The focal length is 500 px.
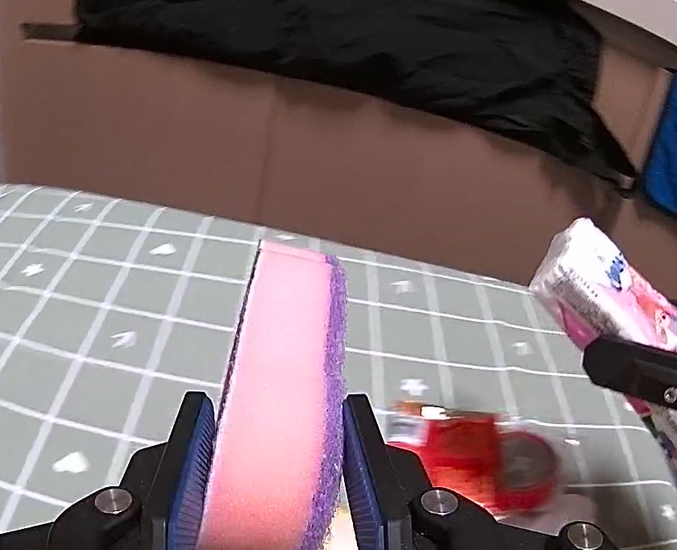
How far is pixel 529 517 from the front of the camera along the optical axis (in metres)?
0.23

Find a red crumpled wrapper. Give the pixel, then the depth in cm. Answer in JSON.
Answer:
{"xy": [482, 454], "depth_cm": 25.5}

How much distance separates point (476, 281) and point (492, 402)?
13.4 cm

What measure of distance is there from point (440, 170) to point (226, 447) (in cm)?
53.3

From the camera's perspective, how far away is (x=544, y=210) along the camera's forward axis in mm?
581

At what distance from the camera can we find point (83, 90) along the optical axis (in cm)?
62.5

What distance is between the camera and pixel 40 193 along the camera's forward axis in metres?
0.41

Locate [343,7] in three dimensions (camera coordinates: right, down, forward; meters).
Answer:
(0.013, -0.295, 0.494)

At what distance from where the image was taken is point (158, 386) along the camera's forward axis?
27.0 cm

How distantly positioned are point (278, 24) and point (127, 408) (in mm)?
453

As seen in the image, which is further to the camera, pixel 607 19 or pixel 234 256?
pixel 607 19

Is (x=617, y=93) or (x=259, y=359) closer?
(x=259, y=359)

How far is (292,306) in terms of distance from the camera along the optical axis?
14.1cm

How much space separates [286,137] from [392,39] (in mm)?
187

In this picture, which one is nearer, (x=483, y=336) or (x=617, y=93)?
(x=483, y=336)

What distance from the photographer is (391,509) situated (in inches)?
3.13

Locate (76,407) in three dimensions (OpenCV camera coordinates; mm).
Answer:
(-144, 75, 241)

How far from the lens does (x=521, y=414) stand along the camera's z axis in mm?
313
